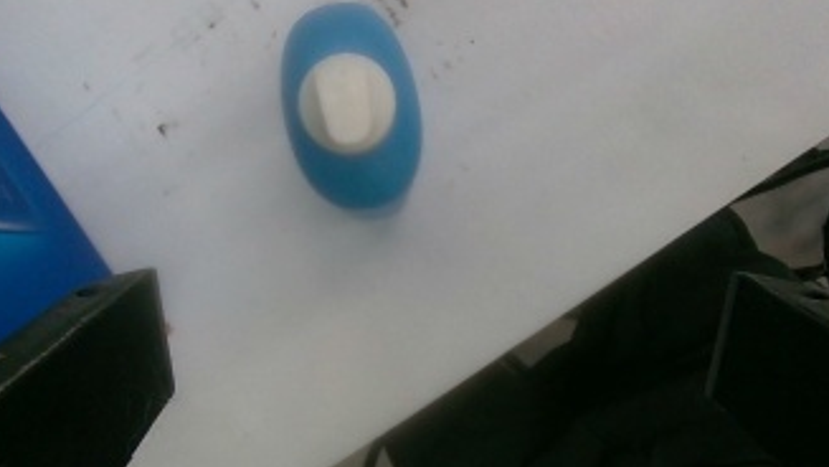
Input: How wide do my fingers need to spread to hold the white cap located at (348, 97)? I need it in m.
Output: Approximately 0.031 m.
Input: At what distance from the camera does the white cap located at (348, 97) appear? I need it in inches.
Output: The camera is 7.0 in from the white cap located at (348, 97).
